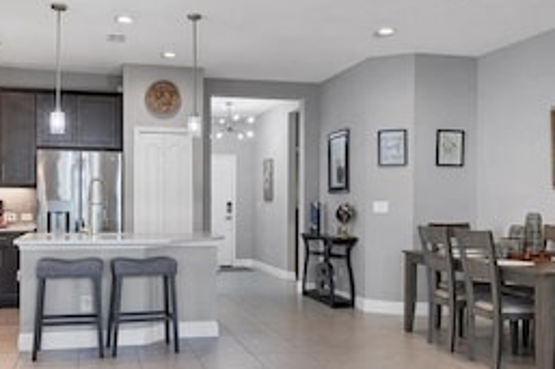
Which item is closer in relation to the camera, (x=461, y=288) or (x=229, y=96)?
(x=461, y=288)

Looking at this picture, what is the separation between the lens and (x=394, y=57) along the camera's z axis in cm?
720

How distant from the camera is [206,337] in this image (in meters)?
5.78

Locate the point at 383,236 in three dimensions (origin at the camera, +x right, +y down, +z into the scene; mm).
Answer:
(1141, 563, 7279)

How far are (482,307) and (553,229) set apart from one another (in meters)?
1.20

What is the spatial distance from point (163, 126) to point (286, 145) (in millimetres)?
2940

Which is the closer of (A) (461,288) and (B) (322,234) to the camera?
(A) (461,288)

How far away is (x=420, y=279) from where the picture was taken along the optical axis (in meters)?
7.31

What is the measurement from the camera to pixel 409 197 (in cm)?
703

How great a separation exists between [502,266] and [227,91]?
4.82 metres

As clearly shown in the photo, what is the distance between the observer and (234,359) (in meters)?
5.05

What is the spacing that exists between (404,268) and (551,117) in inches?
76.5

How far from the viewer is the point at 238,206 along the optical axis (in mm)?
12377

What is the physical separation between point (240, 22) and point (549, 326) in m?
3.47

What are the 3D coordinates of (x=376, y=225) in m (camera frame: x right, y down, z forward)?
(1.08, 0.45, 7.36)

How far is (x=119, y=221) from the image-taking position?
7.92 metres

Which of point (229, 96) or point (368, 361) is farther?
point (229, 96)

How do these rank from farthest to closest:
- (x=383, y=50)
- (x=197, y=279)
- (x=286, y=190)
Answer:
(x=286, y=190) > (x=383, y=50) > (x=197, y=279)

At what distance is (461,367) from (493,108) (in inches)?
122

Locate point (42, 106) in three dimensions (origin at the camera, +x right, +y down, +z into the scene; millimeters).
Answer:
(-2707, -886, 8028)

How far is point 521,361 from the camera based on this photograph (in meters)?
4.97

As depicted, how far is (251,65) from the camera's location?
781 cm

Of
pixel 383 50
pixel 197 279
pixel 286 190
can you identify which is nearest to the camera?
pixel 197 279
